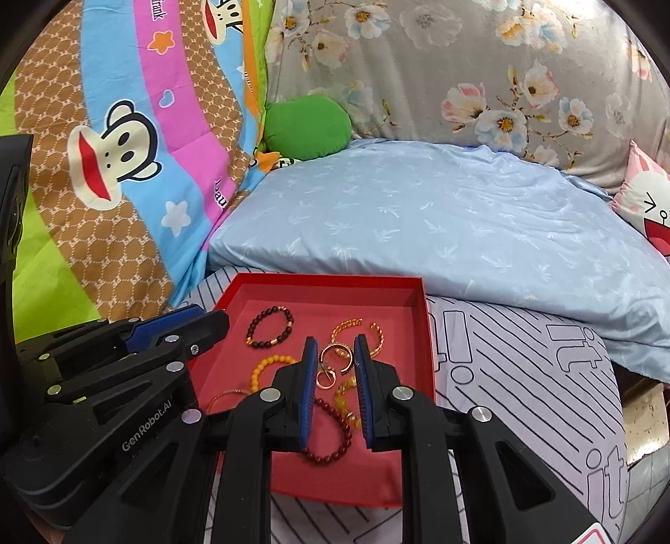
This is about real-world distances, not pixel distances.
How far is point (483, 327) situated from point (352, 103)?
38.28 inches

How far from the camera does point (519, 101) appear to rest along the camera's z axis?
0.59 meters

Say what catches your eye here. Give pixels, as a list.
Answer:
- small ring [325, 378]

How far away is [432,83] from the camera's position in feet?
2.28

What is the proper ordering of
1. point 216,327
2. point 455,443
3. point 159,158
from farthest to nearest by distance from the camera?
point 159,158 → point 216,327 → point 455,443

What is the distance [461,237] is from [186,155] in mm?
531

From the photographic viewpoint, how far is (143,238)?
0.31 m

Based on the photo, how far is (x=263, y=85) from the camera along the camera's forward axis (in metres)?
0.69

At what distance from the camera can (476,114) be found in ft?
2.36

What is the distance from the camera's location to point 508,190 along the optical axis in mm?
548

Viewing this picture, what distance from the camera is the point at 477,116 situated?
2.372ft

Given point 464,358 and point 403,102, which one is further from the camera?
point 403,102

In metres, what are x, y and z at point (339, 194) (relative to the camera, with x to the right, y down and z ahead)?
(0.008, -0.189, 0.542)

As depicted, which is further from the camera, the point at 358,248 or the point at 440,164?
the point at 440,164

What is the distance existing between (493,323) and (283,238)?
33.9cm

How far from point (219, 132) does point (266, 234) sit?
29.6 cm

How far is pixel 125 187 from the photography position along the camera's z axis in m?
0.30

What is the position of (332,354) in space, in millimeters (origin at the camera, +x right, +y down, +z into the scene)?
(-4, 80, 279)
